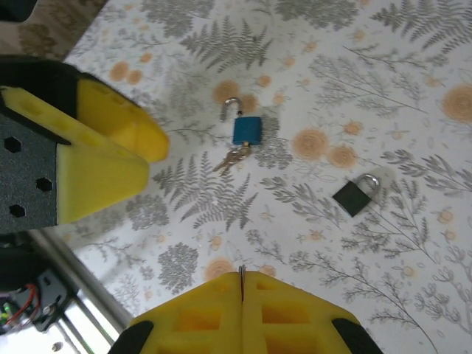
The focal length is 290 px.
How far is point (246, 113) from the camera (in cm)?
39.7
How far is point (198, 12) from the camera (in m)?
0.48
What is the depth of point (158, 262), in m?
0.38
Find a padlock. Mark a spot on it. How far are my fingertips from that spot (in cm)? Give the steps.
Where the fingertips would meet: pixel (241, 286), depth ≈ 9.3 cm
Padlock: pixel (352, 199), depth ≈ 31.4 cm
Ahead = object depth − fingertip depth = 31.4 − 9.3 = 22.1 cm
Right of the fingertips ≈ 12.4 cm
Down from the fingertips ≈ -1.1 cm
Total distance = √(ahead² + right² + down²) = √(22.1² + 12.4² + (-1.1)²) = 25.4 cm
